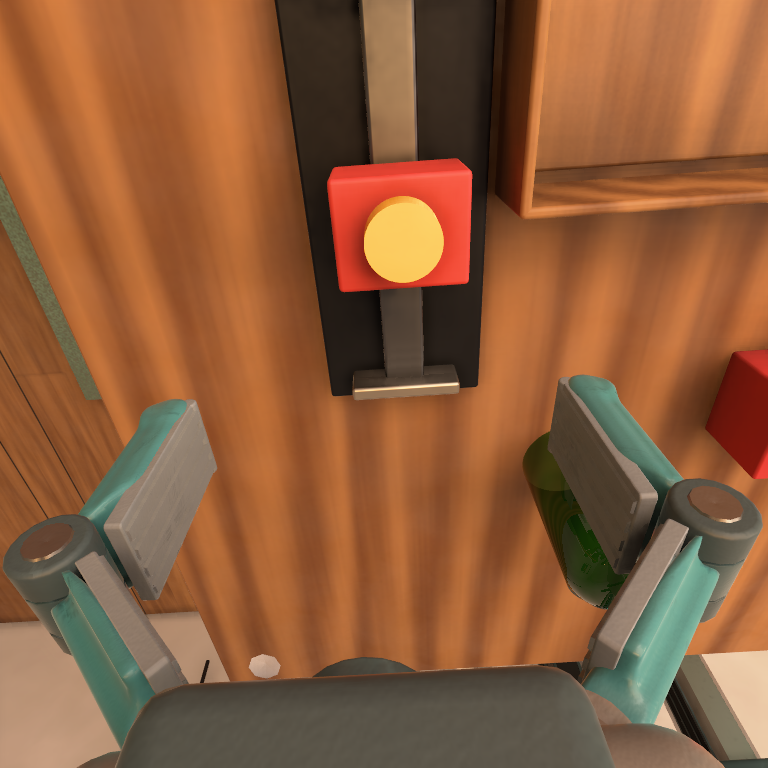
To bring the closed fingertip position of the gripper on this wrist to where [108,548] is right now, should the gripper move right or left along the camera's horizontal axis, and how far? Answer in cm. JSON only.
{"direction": "left", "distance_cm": 5.6}

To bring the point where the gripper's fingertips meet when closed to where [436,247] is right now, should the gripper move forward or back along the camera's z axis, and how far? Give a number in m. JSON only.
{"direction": "forward", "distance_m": 0.047}

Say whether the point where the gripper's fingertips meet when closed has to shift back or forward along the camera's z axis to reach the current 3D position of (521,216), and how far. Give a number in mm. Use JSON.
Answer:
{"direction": "forward", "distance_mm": 64}

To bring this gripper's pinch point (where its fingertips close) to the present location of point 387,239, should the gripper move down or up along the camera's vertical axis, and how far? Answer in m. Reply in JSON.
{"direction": "up", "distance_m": 0.065}

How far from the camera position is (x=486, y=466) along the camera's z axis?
0.340m

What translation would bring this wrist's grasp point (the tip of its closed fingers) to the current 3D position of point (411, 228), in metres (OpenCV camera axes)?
(0.011, -0.068, 0.043)

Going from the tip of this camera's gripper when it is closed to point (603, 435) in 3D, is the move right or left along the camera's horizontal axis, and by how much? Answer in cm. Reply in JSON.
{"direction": "right", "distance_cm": 5.0}

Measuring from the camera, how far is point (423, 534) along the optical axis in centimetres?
37.6

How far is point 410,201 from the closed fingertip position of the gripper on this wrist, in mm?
88

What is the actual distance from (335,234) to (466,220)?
0.170ft

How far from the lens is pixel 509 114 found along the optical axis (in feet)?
0.673

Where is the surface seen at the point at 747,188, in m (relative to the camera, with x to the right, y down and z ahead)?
(0.153, -0.082, 0.203)

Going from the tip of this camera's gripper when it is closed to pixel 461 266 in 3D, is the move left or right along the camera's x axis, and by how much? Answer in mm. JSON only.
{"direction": "right", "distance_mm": 33}

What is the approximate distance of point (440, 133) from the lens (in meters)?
0.220

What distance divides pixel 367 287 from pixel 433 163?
0.057 m

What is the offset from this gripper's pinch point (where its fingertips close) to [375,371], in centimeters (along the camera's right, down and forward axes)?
(-0.4, -1.8, 14.6)

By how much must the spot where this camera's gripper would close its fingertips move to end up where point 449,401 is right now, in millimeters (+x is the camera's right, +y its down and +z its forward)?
(43, 0, 173)

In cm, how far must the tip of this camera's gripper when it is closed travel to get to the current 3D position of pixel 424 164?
11.9

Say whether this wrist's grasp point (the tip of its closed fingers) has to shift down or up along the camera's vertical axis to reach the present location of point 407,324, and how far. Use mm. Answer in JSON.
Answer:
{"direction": "up", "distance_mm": 42}

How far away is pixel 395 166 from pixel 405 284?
1.87 inches
